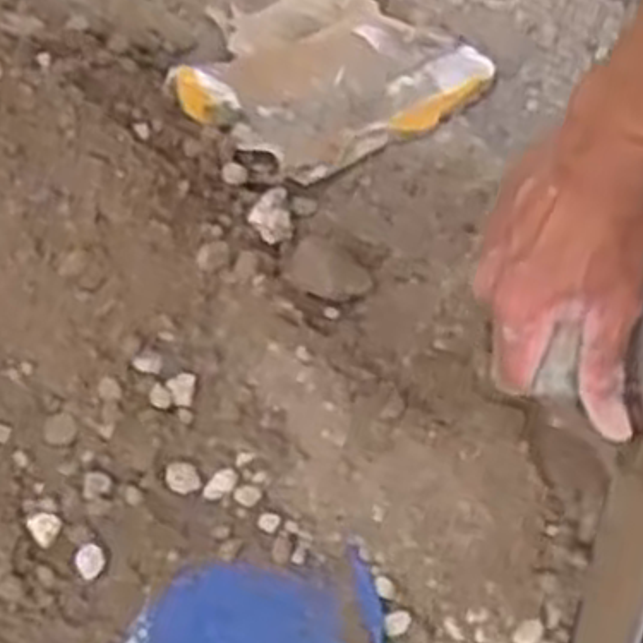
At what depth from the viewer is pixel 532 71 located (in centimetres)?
84.0

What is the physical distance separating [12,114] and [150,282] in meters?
0.110

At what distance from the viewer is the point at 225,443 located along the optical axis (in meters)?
0.645

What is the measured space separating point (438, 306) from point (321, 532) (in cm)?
14.1

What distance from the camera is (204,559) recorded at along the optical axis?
24.12 inches

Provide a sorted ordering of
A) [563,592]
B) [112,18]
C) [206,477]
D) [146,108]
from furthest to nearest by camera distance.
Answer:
[112,18]
[146,108]
[206,477]
[563,592]

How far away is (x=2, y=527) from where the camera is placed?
60.2cm

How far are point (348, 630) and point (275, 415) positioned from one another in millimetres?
111

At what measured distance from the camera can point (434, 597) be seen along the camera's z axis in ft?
1.955

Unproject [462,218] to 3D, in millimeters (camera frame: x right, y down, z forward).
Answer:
(83, -61, 745)

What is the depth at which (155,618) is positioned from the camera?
1.948 ft

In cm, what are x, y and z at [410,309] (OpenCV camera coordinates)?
(4.9, -0.7, 69.3)

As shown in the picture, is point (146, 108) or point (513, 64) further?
point (513, 64)

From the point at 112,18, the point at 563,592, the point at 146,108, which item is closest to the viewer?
the point at 563,592

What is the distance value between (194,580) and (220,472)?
56mm

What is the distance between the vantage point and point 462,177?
76.4 cm

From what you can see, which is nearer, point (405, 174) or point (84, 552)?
point (84, 552)

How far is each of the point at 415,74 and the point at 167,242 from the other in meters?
0.245

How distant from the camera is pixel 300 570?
61.8 centimetres

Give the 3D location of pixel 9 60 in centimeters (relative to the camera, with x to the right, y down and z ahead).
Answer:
(-16.2, -13.5, 64.8)

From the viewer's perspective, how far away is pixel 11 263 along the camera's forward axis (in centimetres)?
63.3

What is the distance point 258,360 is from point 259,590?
0.114 m

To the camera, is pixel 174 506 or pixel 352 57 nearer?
pixel 174 506
